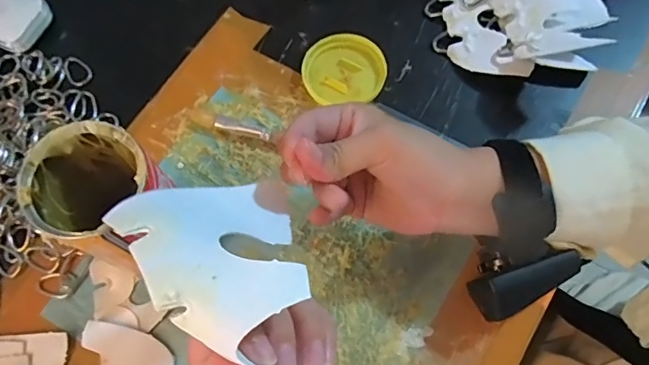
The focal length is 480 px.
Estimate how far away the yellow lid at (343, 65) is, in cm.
38.8
